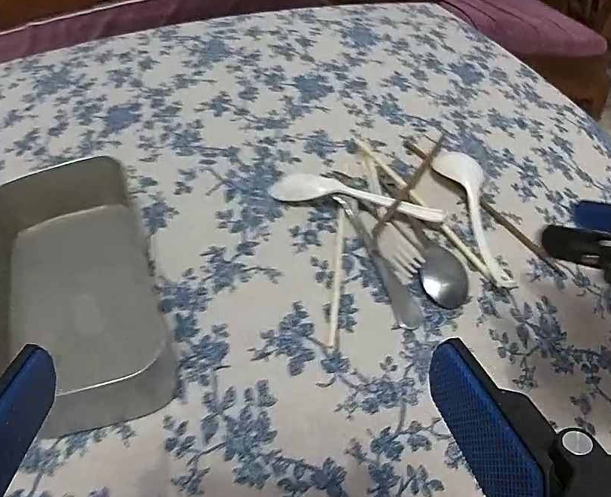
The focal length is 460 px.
<question>Please estimate how far the spot at (120, 88) lies from the spot at (154, 408). [inches] No need to be exact.</question>
<answer>roughly 17 inches</answer>
<question>How far does the camera sit from the spot at (369, 53)? [inches] No need to be exact.</question>
<answer>Around 24 inches.</answer>
<question>Which is closer: the spot at (120, 88), the spot at (206, 0)?</question>
<answer>It looks like the spot at (120, 88) is nearer.</answer>
<question>Say the depth of the spot at (154, 408). [inches] No need to be exact.</question>
<answer>10 inches or so.</answer>
<question>Quick one: the spot at (238, 2) or the spot at (225, 211), which is farther out from the camera?</question>
<answer>The farther one is the spot at (238, 2).</answer>
<question>the depth at the spot at (536, 285)? [inches] No need to be exact.</question>
<answer>14 inches.</answer>
<question>The spot at (238, 2) to the spot at (206, 0), how far? [inches] No need to be exact.</question>
<answer>Roughly 4 inches.</answer>
